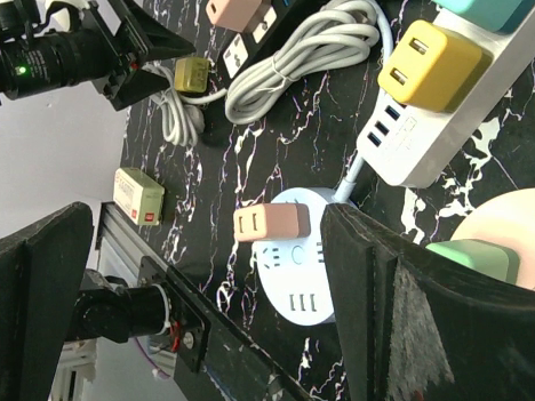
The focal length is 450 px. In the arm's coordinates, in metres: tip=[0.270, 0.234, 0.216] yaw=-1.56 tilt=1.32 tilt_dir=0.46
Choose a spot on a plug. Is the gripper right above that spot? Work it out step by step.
Plug: pixel (192, 75)
Spot straight below the gripper: (481, 221)
Offset right in the image: about -0.326 m
Offset up in the image: about 0.187 m
Image right, in the arm's axes = (cos(yaw), sin(yaw)) = (cos(-1.56), sin(-1.56)) = (0.011, -1.000)
Image up, in the arm's axes = (-sin(yaw), cos(yaw)) = (1.000, 0.011)
Move = offset right * image right + offset up * image up = -0.326 * (0.011, -1.000) + 0.187 * (1.000, 0.011) = (0.183, 0.328) m
Goal = tip + move = (0.270, 0.234) + (0.183, 0.328) = (0.453, 0.562) m
Distance to move = sqrt(0.183^2 + 0.328^2) = 0.376 m
Lined up (within 0.02 m)? 0.376 >= 0.02, so no
